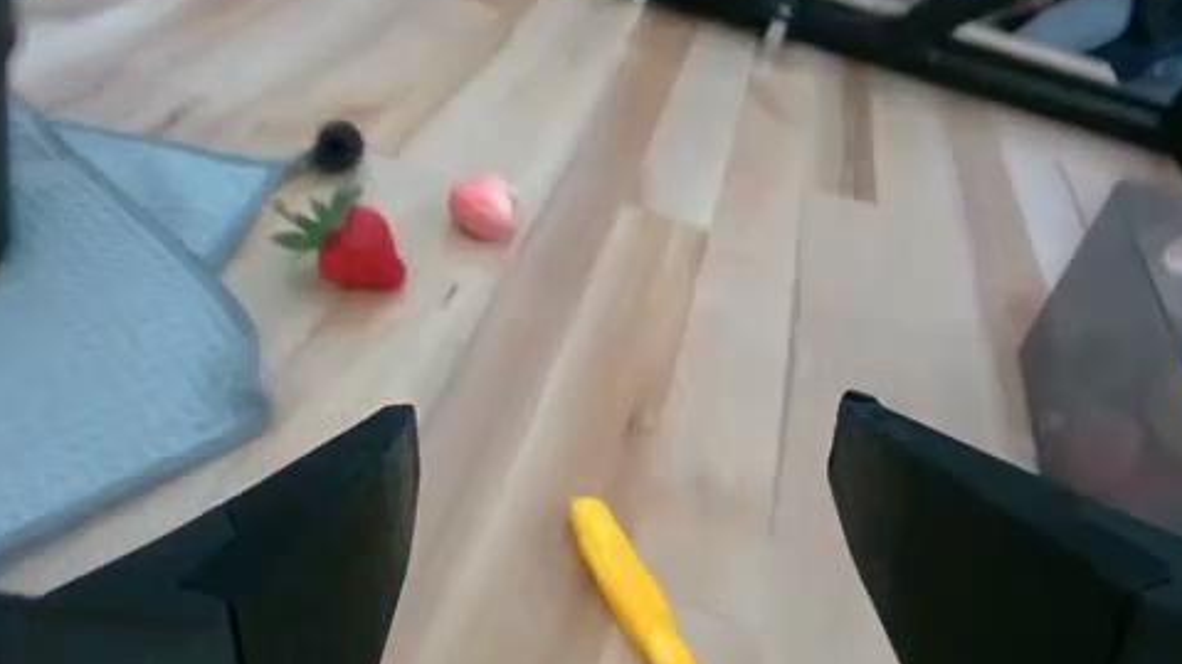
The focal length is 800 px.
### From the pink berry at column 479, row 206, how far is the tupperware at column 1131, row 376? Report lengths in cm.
Approx. 25.8 centimetres

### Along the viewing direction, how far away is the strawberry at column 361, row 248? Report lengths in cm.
Approx. 30.8 centimetres

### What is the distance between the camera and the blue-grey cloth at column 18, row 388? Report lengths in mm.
Approx. 249 millimetres

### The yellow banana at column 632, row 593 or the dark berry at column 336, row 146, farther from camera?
The dark berry

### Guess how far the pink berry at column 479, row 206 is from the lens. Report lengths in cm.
Approx. 35.7 centimetres

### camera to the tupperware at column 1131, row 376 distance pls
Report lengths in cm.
Approx. 27.9 centimetres

